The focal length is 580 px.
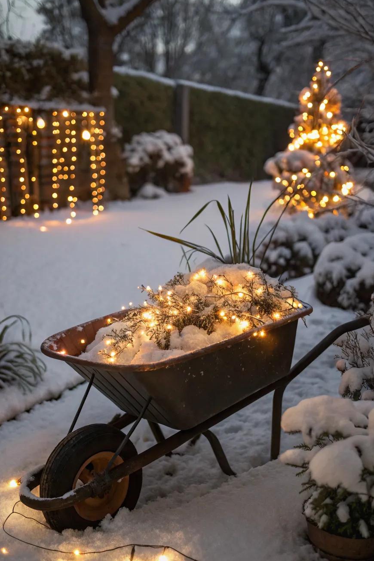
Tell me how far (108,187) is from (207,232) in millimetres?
1851

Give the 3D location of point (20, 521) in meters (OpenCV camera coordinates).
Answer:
(-0.63, 0.92, 2.20)

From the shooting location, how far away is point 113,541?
2.06 m

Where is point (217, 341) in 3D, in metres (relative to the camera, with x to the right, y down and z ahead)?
(0.12, 0.24, 2.23)

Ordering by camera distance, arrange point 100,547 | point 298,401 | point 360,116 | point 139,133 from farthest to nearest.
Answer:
point 139,133 > point 360,116 > point 298,401 > point 100,547

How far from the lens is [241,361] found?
2.28 m

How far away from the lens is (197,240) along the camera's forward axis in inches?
274

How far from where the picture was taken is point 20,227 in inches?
243

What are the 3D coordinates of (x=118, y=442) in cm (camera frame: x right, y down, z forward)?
(-26, 62, 222)

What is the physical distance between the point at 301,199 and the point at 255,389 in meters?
5.13

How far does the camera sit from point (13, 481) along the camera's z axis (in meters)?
2.50

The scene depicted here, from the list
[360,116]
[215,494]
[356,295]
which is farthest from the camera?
[360,116]

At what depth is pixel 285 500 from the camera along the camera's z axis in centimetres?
229

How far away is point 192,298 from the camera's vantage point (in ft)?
7.92

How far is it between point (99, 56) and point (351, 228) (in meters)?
4.25

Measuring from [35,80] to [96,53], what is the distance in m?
1.42

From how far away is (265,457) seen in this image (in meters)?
2.78

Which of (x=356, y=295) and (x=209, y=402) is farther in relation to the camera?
(x=356, y=295)

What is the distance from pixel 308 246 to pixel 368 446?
4265 mm

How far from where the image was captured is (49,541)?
6.80ft

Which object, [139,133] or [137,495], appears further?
[139,133]

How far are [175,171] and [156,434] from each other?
7886mm
